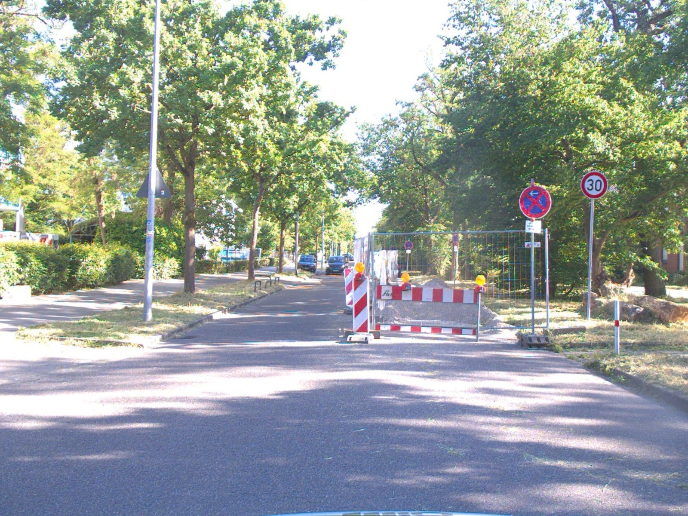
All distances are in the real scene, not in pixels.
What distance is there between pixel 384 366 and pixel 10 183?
2332cm

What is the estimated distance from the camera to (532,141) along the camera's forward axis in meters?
19.3

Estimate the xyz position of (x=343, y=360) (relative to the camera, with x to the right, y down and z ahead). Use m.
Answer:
(-0.01, 1.48, 10.55)

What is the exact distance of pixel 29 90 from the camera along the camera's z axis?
24.6 m

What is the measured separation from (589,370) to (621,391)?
1.55 m

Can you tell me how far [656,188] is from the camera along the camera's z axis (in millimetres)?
20480

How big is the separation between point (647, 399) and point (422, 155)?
1273 inches

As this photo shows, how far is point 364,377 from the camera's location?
9031mm

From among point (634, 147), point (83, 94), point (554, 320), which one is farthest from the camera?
point (634, 147)

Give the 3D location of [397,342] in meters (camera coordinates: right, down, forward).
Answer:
(0.99, 1.50, 12.80)

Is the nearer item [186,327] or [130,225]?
[186,327]

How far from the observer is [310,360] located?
34.8 ft

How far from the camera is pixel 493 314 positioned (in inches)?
680

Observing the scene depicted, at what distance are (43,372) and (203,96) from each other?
34.4 ft

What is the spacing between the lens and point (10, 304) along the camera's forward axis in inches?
753

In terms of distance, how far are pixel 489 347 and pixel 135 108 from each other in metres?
15.4

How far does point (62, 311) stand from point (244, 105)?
7.17 metres

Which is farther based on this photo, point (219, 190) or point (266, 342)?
point (219, 190)

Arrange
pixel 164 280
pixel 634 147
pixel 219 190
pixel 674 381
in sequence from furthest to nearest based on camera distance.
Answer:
pixel 219 190
pixel 164 280
pixel 634 147
pixel 674 381

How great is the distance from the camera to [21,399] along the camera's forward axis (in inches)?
318

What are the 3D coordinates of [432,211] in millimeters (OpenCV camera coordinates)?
(7222, -3636, 56530)

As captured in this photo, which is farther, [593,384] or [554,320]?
[554,320]

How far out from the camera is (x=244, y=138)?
24.1 meters
